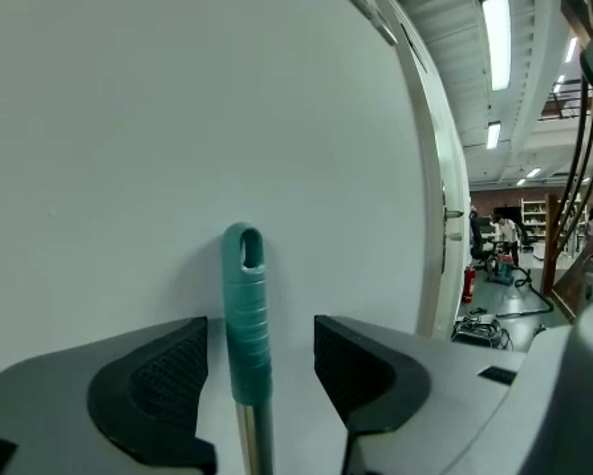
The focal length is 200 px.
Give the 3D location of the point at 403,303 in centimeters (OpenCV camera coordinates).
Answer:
(19.4, 11.8, 34.0)

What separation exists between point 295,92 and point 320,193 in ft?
0.276

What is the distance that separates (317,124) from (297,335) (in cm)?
17.2

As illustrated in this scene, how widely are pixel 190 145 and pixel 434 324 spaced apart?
2.025ft

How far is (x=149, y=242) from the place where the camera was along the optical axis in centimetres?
7.6

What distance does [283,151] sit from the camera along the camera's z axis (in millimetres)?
130

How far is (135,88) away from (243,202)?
0.276 feet

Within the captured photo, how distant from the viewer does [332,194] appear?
0.560ft

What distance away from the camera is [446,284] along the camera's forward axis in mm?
835

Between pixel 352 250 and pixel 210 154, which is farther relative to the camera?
pixel 352 250

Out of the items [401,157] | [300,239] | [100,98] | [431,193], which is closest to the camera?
[100,98]

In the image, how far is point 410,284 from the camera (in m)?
0.361

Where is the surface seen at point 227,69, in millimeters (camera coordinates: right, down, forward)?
(-40, -105, 95)

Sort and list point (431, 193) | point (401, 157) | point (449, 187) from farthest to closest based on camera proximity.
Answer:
point (449, 187) > point (431, 193) > point (401, 157)

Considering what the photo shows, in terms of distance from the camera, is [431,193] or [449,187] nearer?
[431,193]

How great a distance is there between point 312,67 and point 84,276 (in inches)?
8.96

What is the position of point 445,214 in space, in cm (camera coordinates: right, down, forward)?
(50.2, -7.1, 60.8)

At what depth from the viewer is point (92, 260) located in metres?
0.058

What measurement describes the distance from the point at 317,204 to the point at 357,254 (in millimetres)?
79

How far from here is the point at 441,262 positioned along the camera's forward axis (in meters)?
0.453

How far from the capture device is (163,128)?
0.248ft

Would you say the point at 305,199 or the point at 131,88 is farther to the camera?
the point at 305,199

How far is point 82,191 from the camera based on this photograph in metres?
0.054
